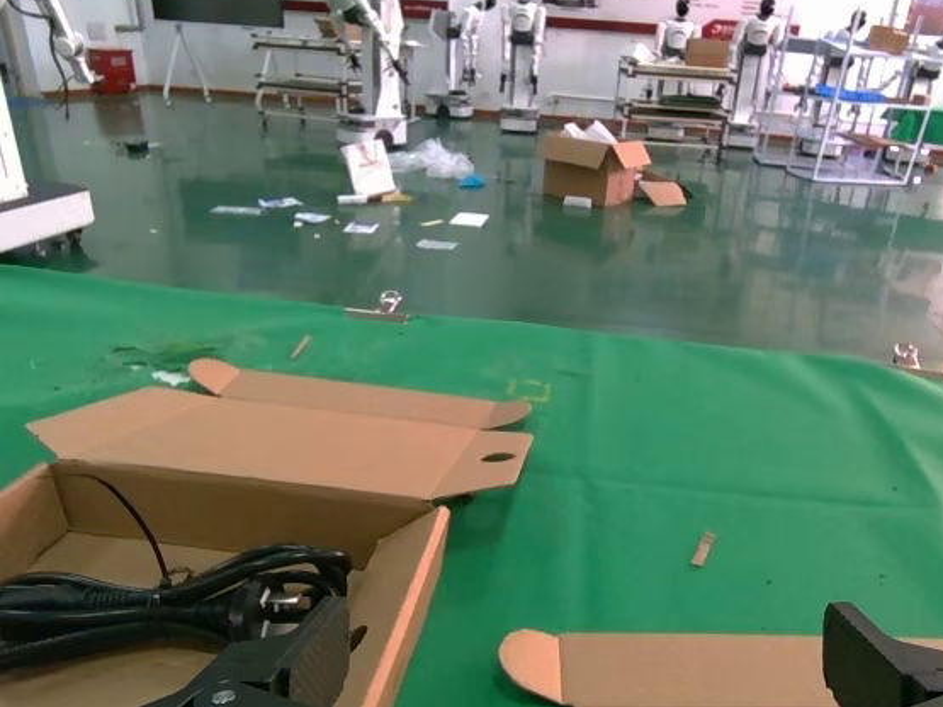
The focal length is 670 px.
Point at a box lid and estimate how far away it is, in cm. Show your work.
Position in the image: (163, 429)
Edges: (52, 417), (520, 469)
Apparent size = √((520 − 52)² + (469 − 417)²) = 471 px
Real size ≈ 32.1 cm
Distance from the camera = focal length × real size / apparent size = 670 × 32.1 / 471 = 45.7 cm
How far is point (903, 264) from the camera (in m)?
3.617
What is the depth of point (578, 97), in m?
6.056
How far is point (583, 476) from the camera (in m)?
0.519
